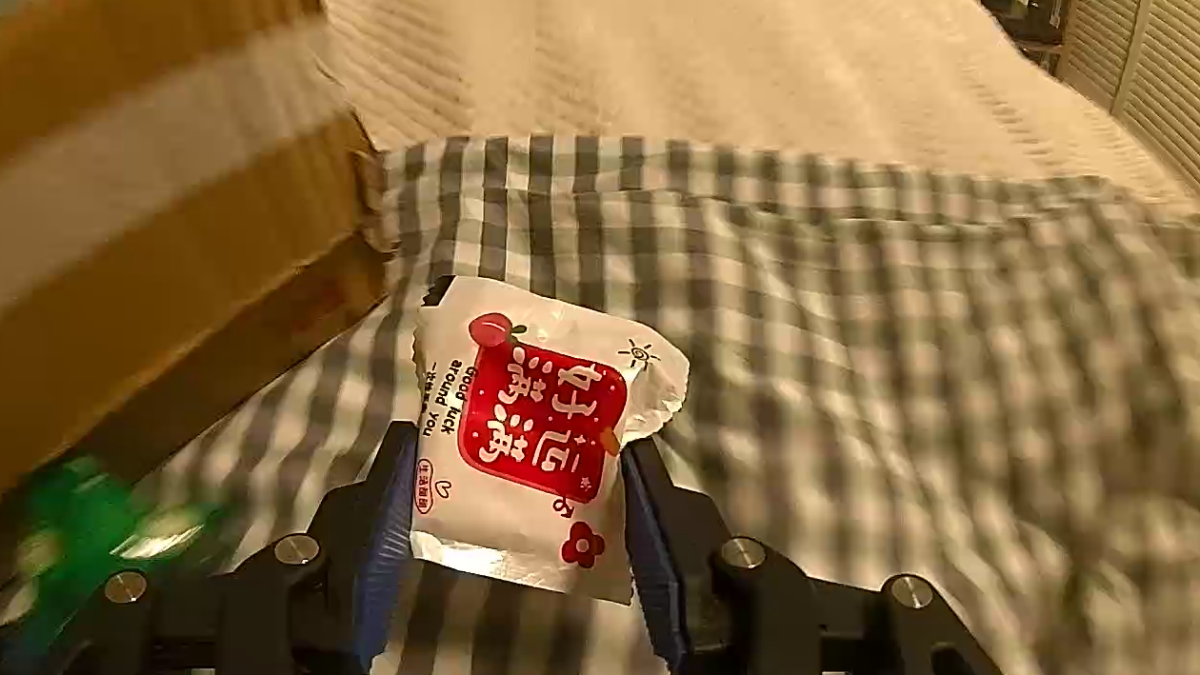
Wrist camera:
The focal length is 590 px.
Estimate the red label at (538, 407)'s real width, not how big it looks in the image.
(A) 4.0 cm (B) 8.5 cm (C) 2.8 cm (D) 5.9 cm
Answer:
C
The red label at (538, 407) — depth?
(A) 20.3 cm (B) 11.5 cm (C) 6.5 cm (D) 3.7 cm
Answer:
B
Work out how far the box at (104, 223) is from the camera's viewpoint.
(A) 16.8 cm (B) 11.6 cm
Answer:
B
